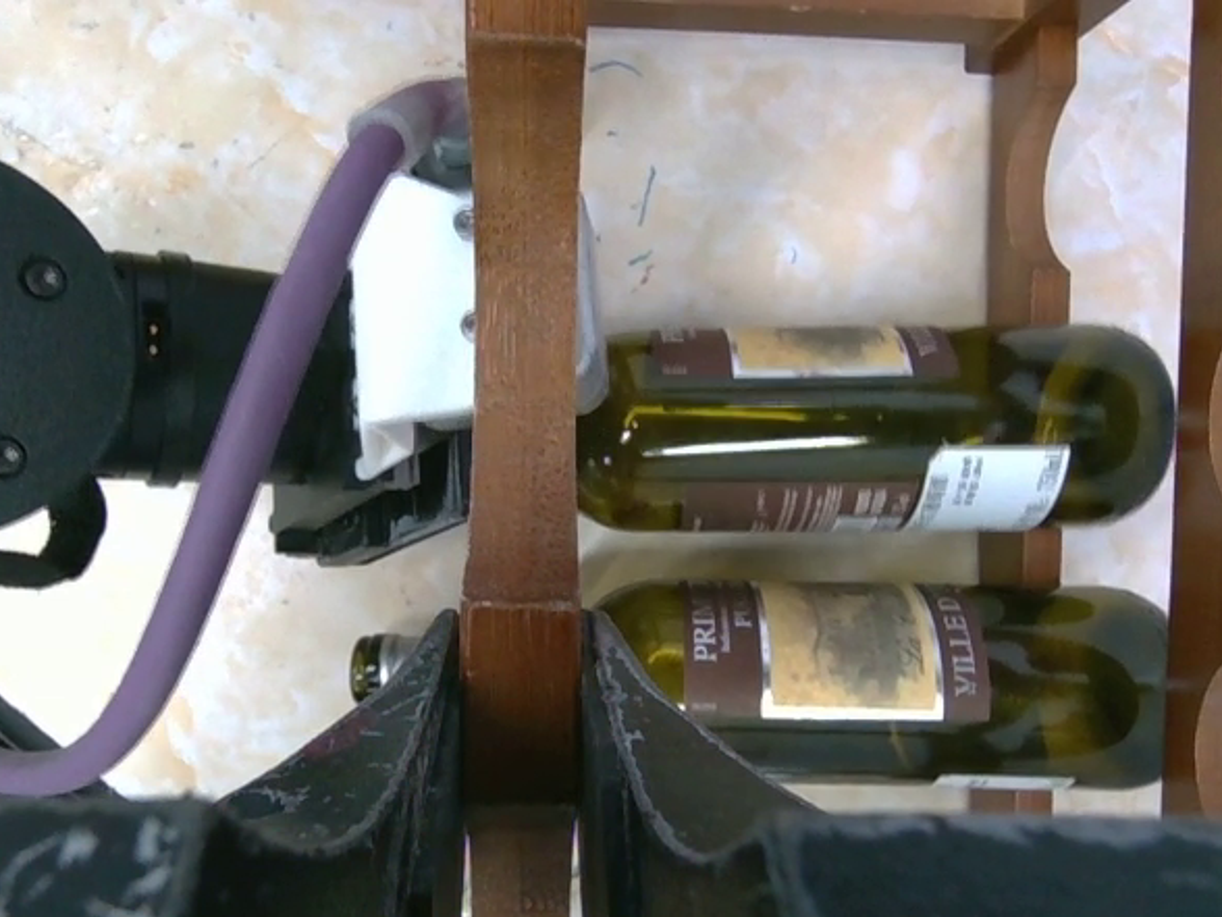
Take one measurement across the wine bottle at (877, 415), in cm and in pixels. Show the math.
Real size ≈ 6.8 cm
Opposite edges: (877, 329), (877, 529)
Size in the image = 529 - 329 = 200 px
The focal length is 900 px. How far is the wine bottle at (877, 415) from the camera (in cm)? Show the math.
Distance from the camera = focal length · real size / size in the image = 900 · 6.8 / 200 = 30.6 cm
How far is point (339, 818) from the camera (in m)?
0.070
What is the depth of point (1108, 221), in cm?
38.5
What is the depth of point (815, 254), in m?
0.378
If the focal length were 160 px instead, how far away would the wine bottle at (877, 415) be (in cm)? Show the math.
Distance from the camera = focal length · real size / size in the image = 160 · 6.8 / 200 = 5.4 cm
